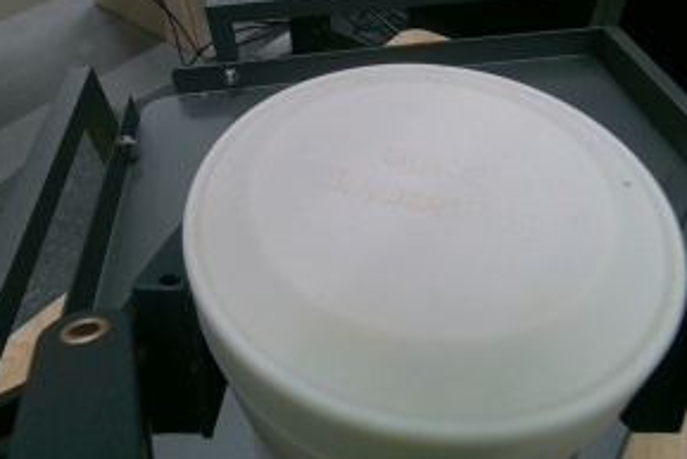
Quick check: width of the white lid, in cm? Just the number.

7.1

